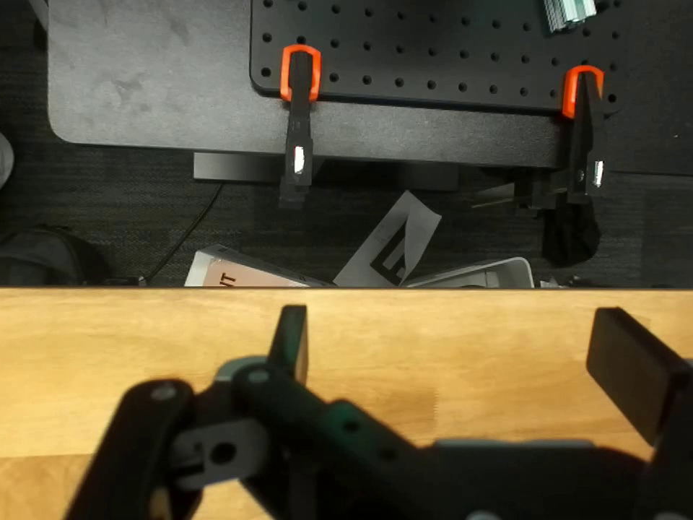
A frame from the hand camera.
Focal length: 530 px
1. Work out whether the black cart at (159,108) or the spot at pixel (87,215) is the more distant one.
spot at pixel (87,215)
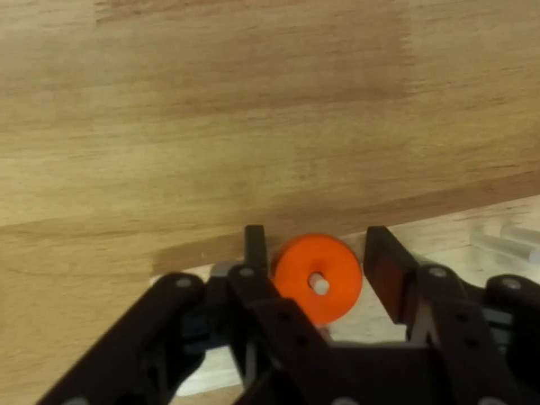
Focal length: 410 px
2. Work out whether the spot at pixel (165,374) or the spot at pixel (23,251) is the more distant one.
spot at pixel (23,251)
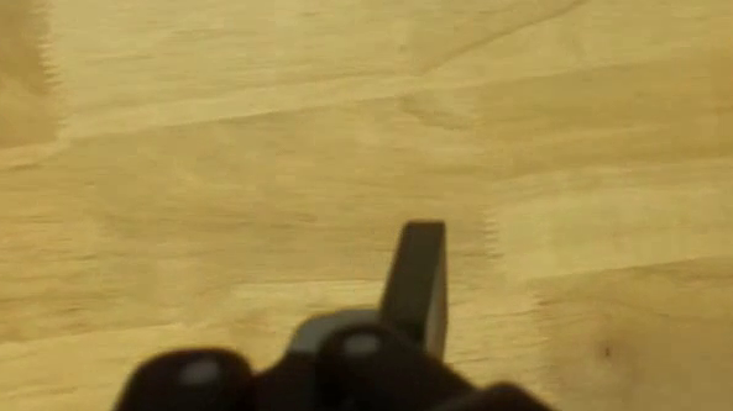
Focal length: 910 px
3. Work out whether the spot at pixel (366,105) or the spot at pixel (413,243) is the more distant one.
spot at pixel (366,105)
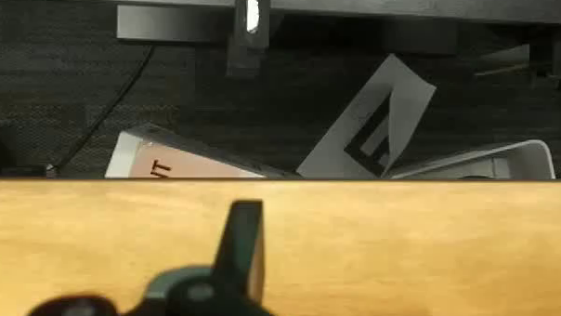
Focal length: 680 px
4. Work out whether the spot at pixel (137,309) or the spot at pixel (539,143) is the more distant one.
spot at pixel (539,143)
